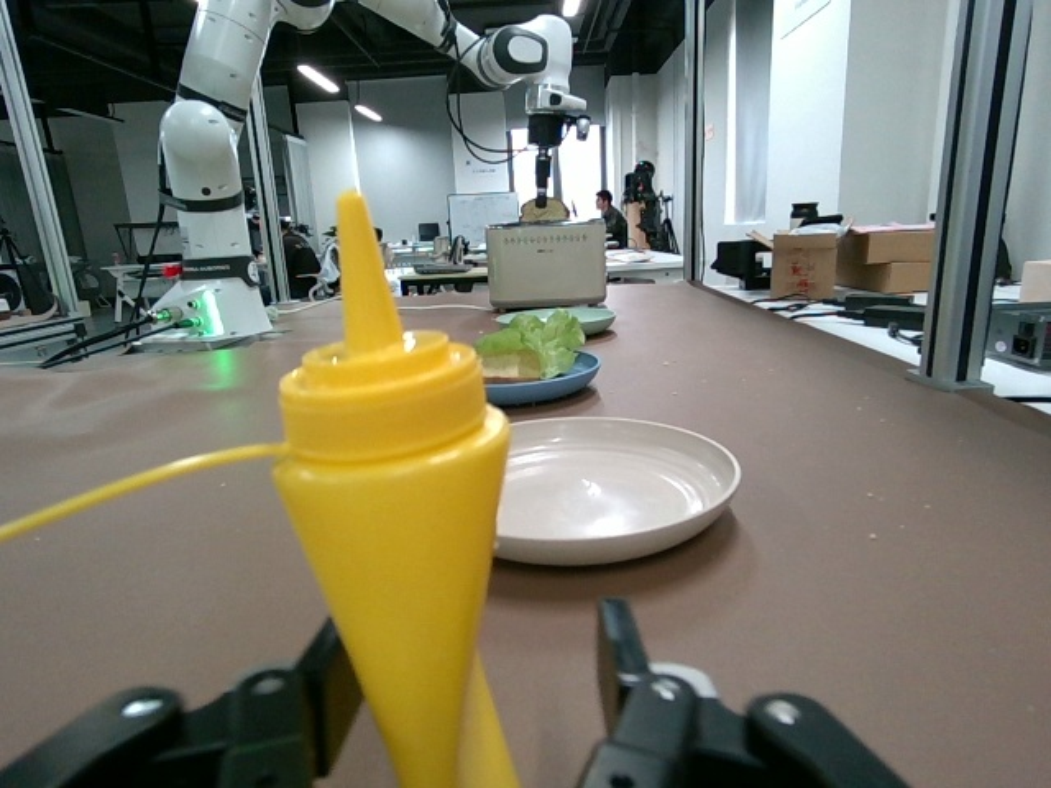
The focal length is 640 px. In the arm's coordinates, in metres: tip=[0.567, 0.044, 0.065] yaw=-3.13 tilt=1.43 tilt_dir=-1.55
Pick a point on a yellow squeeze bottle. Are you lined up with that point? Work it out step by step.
Yellow squeeze bottle: pixel (401, 542)
Going straight down, the gripper lands: below the image
Gap right in the image: about -0.007 m
Gap up in the image: about -0.050 m, after correcting for the viewing angle (in raw pixels, the point is above the landing spot)
Image right, in the arm's axes = (cos(yaw), sin(yaw)) = (cos(-3.13), sin(-3.13)) = (-1.000, -0.012)
Image up, in the arm's axes = (-sin(yaw), cos(yaw)) = (0.012, -1.000)
Move = gap right * image right + gap up * image up = -0.007 * (-1.000, -0.012) + (-0.050) * (0.012, -1.000) = (0.006, 0.050) m
New position = tip + move = (0.567, 0.044) + (0.006, 0.050) = (0.573, 0.094) m
Length of the move = sqrt(0.006^2 + 0.050^2) = 0.050 m
Lined up (within 0.02 m)? 0.050 >= 0.02, so no
